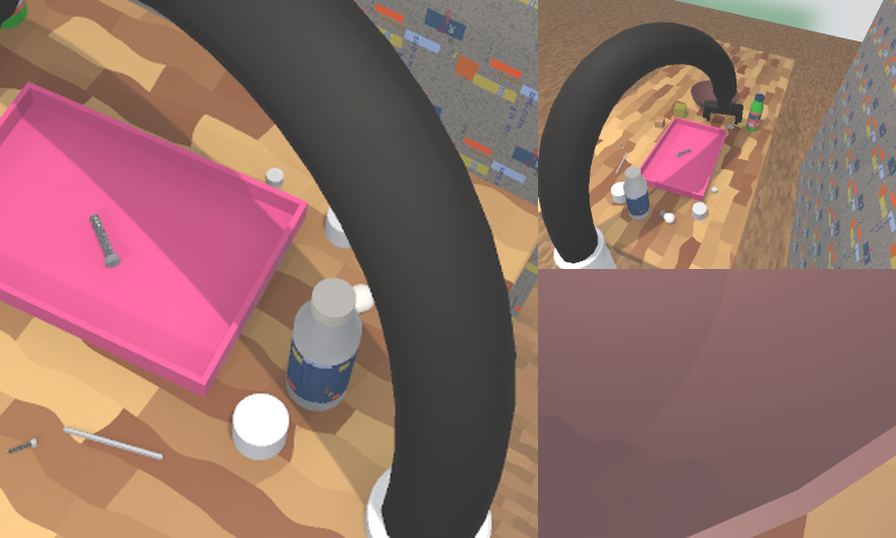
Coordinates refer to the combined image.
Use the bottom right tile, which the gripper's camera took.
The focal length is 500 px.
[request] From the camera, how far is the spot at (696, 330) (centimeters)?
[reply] 11.0 centimeters
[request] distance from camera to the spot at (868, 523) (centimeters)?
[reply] 12.0 centimeters
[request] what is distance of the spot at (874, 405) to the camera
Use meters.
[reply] 0.067 meters
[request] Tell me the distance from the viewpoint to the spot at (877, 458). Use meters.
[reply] 0.060 meters
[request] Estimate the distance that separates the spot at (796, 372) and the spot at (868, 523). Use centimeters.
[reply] 5.2 centimeters
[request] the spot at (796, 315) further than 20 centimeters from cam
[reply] No
